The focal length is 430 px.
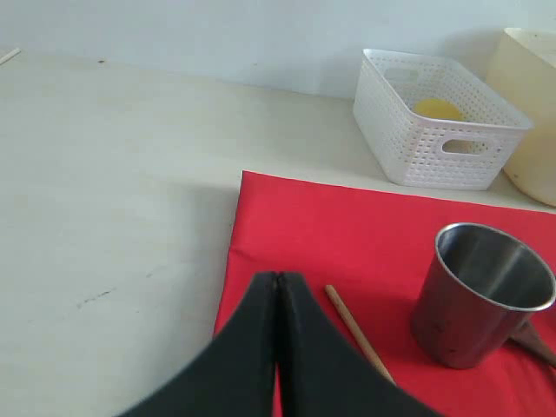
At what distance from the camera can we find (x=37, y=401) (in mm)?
251

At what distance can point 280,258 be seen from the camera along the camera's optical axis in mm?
355

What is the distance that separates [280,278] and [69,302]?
25.1 centimetres

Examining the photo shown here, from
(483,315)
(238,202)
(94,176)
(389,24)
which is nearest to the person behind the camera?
(483,315)

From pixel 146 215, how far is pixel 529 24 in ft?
1.889

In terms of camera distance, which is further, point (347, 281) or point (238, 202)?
point (238, 202)

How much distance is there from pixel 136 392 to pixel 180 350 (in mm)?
36

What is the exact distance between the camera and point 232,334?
8.3cm

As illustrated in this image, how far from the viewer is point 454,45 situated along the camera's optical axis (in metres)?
0.622

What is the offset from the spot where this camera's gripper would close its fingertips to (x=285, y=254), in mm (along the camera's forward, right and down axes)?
(239, 6, 23)

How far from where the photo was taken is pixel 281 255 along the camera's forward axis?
35.7 cm

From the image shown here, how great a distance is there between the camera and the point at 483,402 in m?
0.286

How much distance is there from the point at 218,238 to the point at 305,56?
0.366m

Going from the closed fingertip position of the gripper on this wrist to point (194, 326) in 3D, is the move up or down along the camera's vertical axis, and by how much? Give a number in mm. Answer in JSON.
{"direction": "down", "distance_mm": 65}

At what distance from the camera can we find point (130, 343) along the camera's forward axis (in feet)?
0.944

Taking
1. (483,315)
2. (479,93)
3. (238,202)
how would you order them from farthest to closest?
1. (479,93)
2. (238,202)
3. (483,315)

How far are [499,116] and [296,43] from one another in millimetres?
291

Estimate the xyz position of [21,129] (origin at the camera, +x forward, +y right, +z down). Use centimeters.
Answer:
(47.4, -28.0, -6.5)

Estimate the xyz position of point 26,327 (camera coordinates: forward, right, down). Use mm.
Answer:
(287, -166, 92)

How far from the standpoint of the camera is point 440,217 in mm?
428

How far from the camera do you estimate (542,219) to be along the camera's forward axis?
0.450 meters

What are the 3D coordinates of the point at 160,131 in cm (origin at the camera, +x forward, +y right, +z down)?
(51.4, -14.0, -6.9)

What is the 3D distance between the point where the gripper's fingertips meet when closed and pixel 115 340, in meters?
0.213

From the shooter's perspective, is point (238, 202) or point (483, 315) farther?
point (238, 202)

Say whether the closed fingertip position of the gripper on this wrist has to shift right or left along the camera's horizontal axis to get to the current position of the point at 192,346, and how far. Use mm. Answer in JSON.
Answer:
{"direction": "left", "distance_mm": 59}

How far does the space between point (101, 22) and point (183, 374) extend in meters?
0.657

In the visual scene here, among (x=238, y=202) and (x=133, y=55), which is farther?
(x=133, y=55)
